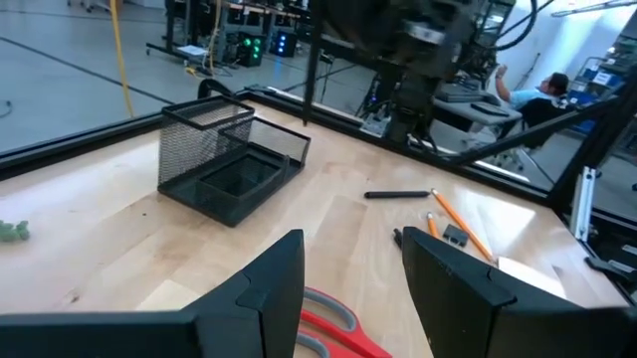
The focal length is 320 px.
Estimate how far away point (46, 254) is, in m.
0.254
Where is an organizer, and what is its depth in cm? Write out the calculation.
Position in the image: (231, 155)
Edge pixels: (198, 209), (248, 107)
Size in the image = √((248 − 198)² + (209 − 107)²) = 114 px
Actual size ≈ 13.7 cm
Depth = focal length × actual size / size in the image = 320 × 13.7 / 114 = 38.5 cm
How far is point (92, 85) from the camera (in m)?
2.717
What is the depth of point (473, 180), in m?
0.659
